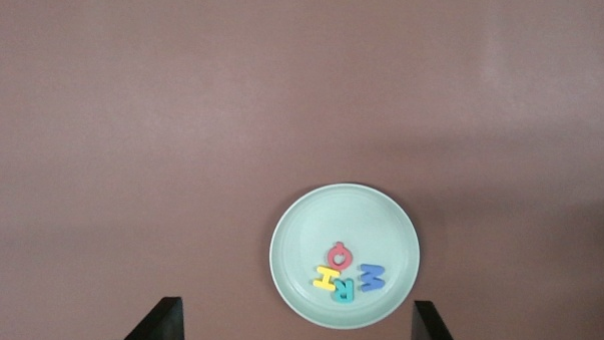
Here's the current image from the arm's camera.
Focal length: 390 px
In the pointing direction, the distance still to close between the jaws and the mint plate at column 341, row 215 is 36.7 cm.
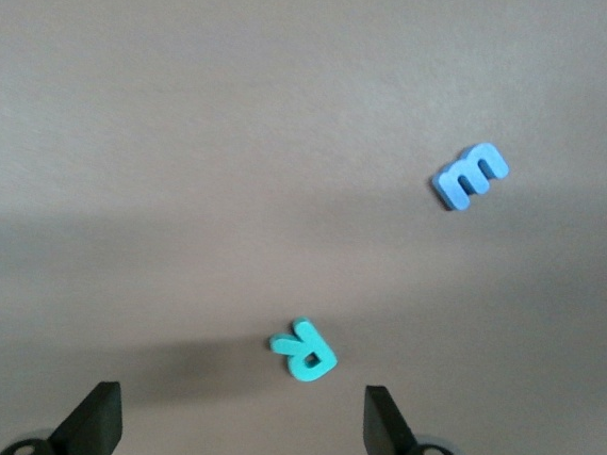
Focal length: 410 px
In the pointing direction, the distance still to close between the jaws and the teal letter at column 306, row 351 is 7.1 cm.
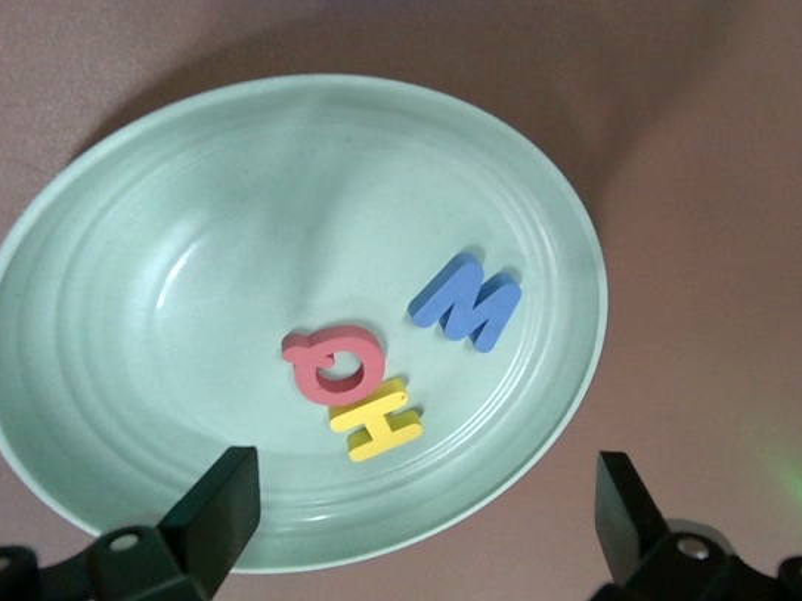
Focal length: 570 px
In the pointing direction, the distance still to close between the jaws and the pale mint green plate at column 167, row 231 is 1.6 cm.
